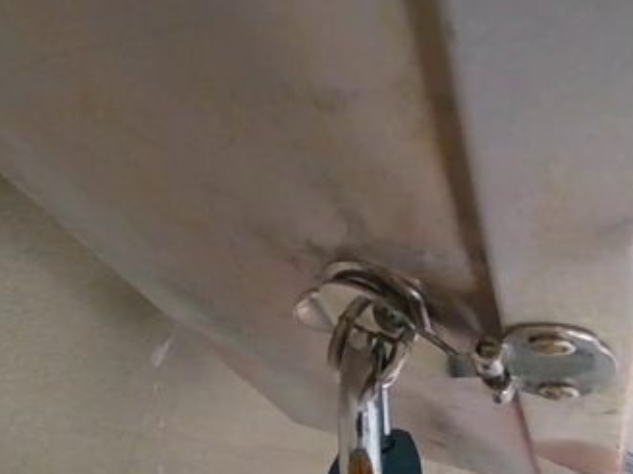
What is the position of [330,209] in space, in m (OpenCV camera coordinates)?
(0.002, -0.003, 0.080)

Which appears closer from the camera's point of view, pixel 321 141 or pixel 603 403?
pixel 321 141

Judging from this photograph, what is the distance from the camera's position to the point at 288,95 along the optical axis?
0.224 feet

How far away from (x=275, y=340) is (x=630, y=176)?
0.274 ft

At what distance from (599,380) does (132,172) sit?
64 millimetres

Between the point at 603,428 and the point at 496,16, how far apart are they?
0.08m

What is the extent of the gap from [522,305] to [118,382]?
138mm

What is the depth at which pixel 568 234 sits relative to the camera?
0.07 metres

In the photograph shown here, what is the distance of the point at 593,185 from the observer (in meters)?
0.06

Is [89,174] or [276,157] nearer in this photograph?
[276,157]

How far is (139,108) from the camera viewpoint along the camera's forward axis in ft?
0.27

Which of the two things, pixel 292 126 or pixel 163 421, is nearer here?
pixel 292 126

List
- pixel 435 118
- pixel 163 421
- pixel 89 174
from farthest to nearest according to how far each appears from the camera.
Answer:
pixel 163 421 → pixel 89 174 → pixel 435 118

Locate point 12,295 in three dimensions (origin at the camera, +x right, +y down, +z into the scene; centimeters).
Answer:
(-6.2, 1.2, 15.8)

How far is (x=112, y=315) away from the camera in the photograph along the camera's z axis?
184mm

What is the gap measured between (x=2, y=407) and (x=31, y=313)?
22 mm

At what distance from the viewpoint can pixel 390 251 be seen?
82 millimetres

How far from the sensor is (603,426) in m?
0.11

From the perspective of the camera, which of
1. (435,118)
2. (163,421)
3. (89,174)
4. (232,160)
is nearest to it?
(435,118)

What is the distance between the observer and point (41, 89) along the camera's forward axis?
8.8 cm

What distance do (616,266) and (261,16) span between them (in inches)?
1.52

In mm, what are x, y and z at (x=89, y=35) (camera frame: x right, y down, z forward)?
(-22, -19, 75)

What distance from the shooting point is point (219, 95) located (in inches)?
2.89
